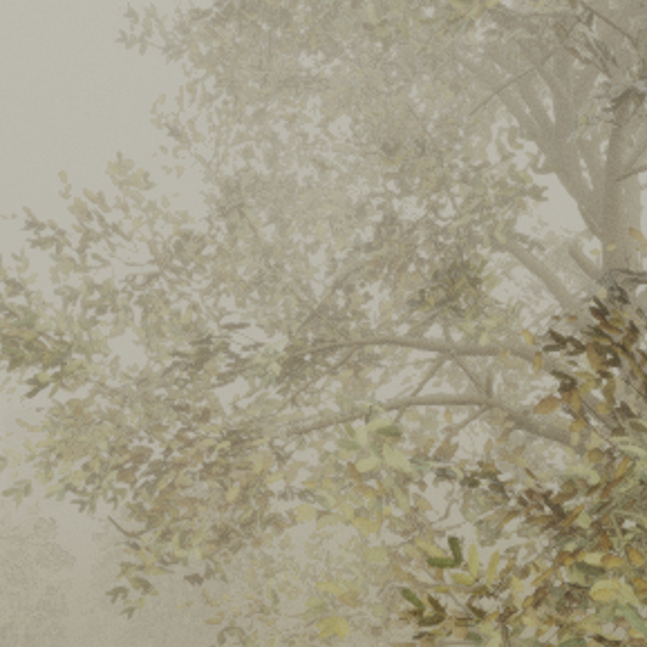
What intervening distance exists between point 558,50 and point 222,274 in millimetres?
4182

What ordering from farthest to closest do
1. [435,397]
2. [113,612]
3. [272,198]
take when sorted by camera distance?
1. [113,612]
2. [272,198]
3. [435,397]

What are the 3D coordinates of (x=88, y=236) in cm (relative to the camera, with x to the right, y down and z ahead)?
(-224, -87, 724)

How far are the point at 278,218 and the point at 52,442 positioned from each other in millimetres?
4757

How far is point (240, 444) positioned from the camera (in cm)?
687

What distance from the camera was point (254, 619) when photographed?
17823 mm

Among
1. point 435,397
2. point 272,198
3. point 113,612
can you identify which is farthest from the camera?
point 113,612

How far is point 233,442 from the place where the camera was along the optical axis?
6.86 m

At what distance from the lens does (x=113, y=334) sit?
22.8 feet

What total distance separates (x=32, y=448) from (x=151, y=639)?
45.5 feet

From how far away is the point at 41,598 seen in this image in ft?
56.2

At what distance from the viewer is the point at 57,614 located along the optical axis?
17.5 m

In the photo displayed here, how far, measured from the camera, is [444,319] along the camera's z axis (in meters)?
7.20

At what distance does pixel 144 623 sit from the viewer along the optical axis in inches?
769

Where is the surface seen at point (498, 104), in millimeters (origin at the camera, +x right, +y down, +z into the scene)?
(2654, -3291, 10410)

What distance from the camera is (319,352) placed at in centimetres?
748

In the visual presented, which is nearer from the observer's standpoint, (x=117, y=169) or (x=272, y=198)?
(x=117, y=169)

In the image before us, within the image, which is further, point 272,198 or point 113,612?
point 113,612

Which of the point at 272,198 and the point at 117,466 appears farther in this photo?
the point at 272,198

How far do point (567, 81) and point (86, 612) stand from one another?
1844 cm

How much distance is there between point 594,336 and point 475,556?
123 cm

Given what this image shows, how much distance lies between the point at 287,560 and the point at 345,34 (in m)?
6.36

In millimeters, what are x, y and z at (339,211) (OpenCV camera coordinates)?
(246, -1413, 8941)
